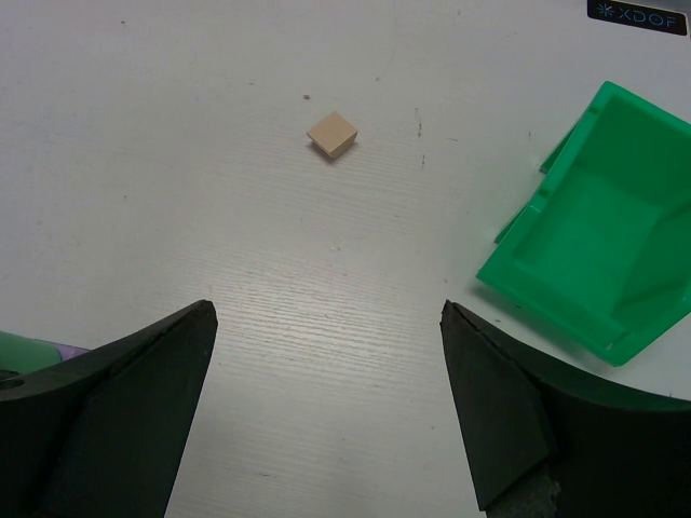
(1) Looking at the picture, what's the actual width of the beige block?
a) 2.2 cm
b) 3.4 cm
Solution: b)
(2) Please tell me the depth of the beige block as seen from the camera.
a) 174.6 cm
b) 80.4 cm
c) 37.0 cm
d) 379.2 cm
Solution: c)
